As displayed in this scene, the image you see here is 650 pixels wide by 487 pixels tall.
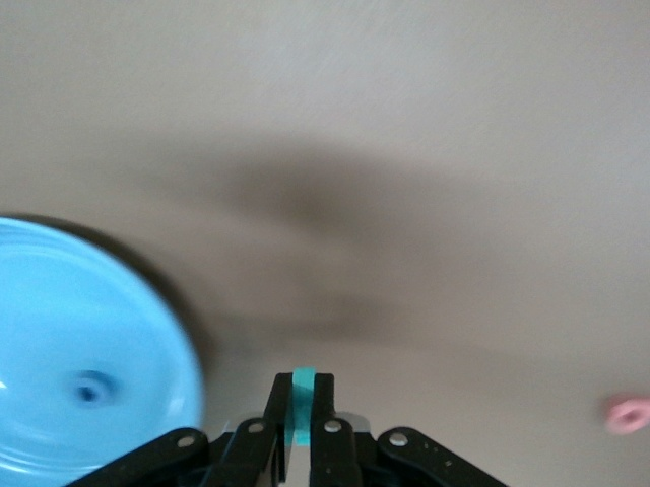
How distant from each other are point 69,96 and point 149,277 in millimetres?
102

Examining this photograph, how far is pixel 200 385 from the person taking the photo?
255 mm

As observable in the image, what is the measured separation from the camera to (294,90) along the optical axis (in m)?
0.20

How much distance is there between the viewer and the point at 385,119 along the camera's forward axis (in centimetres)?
20.3

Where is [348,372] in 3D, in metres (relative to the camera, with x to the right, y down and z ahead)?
(0.013, 0.081, 0.255)

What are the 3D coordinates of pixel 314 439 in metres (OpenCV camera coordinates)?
(-0.004, 0.055, 0.111)

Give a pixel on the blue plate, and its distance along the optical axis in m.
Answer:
(61,427), 0.256 m

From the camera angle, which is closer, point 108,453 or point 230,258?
point 230,258

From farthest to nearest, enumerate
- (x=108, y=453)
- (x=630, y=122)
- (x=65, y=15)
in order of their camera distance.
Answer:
(x=108, y=453)
(x=630, y=122)
(x=65, y=15)

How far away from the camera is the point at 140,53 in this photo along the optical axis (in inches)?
7.50

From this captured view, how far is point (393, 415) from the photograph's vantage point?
0.875 feet

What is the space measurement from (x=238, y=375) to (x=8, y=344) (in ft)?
0.46

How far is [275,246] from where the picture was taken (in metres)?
0.23

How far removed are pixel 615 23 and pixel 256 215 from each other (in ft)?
0.67

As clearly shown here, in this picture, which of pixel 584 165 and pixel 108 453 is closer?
pixel 584 165

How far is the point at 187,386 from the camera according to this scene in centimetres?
22.8

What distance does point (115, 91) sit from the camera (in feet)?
0.64

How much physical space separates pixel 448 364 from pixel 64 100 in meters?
0.27
